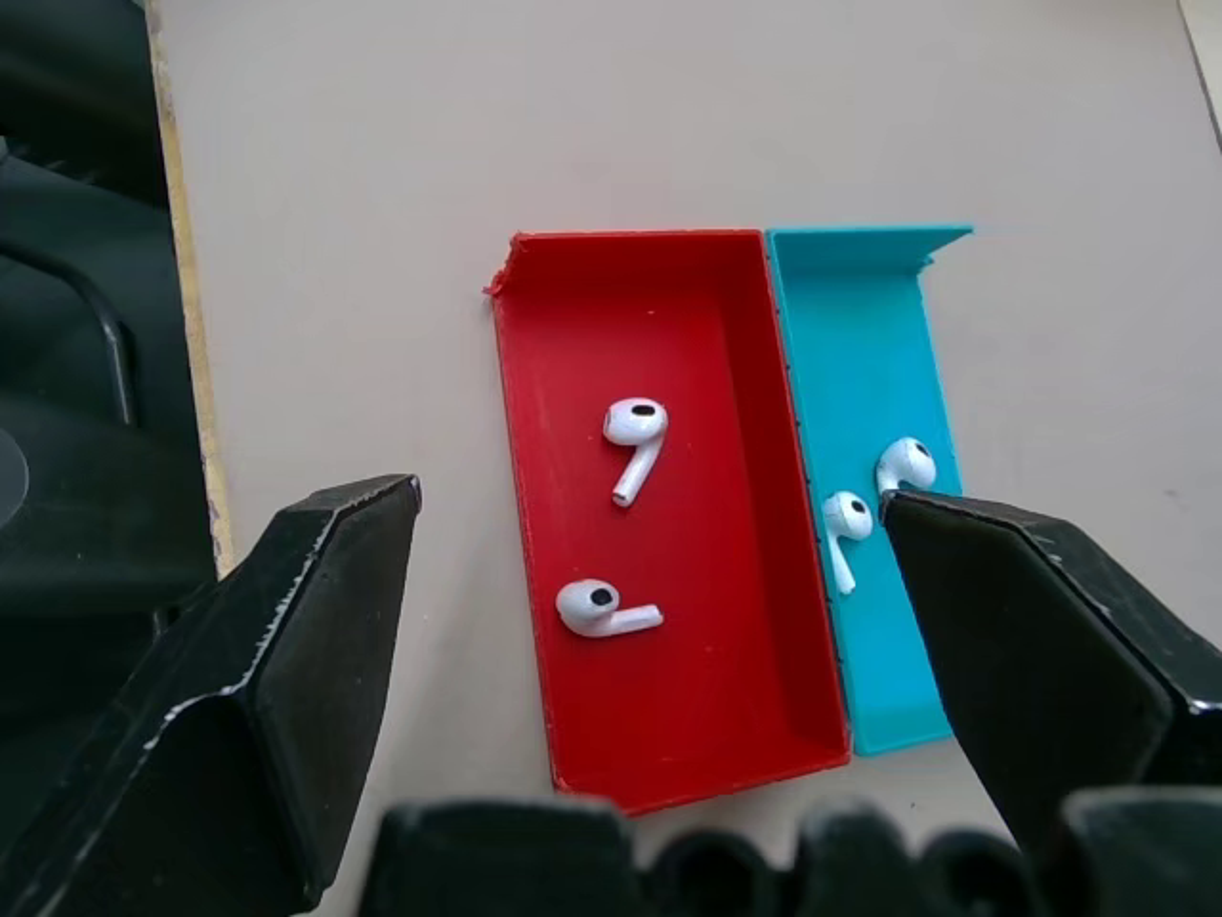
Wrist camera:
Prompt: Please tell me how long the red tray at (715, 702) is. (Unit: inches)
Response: Around 6 inches

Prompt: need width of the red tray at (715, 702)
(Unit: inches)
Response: Around 3 inches

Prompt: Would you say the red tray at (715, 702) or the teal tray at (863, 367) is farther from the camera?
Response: The teal tray

